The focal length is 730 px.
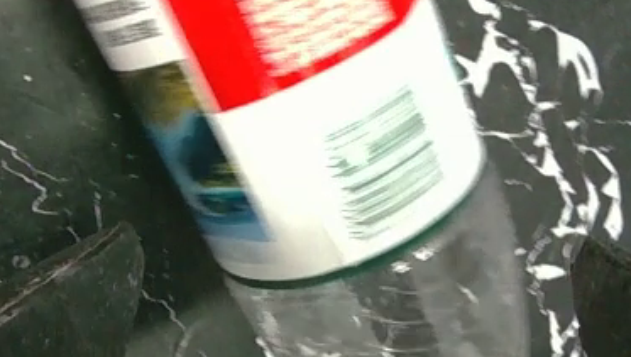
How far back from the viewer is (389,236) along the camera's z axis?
0.14m

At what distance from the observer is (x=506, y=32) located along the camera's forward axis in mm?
215

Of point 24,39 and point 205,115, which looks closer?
point 205,115

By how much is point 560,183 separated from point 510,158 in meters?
0.03

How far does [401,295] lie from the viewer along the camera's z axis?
14.2 cm

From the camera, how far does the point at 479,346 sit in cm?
15.7

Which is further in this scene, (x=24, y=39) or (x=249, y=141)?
(x=24, y=39)

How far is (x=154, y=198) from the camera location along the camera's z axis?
0.18 m

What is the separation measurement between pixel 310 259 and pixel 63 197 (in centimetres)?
6.6

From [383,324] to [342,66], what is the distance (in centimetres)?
5.3

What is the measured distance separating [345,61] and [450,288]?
5.3 centimetres

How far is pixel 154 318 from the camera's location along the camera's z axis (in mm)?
184

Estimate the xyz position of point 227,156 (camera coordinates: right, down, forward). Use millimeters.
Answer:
(-15, -4, 128)

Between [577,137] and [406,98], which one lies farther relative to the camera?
[577,137]

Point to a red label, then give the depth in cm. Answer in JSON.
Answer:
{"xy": [286, 29], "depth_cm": 11.7}

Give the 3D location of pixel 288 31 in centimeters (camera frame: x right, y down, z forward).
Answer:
(-0.4, -2.4, 11.7)

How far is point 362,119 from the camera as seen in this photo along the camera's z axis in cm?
12.6

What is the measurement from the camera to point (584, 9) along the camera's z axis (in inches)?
8.93
